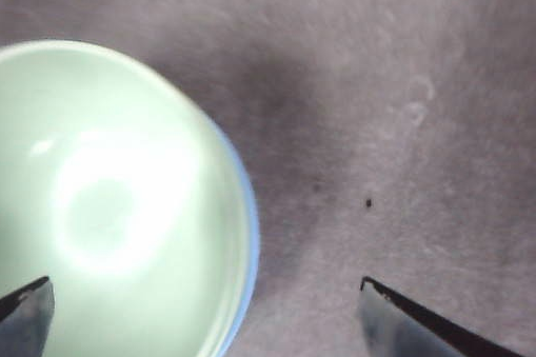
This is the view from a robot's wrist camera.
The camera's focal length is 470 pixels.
Along the gripper's forward direction, how far do the fingertips have left to the innermost green bowl at x=55, y=161?
(a) 10.9 cm
(b) 16.0 cm
(a)

How much left-right adjustment before the fingers are lined up with the innermost green bowl at x=55, y=161?
(a) 7.4 cm left
(b) 7.4 cm right
(a)

In the gripper frame, what's the up/down move from the current aim to the innermost green bowl at x=55, y=161?
0.4 cm up

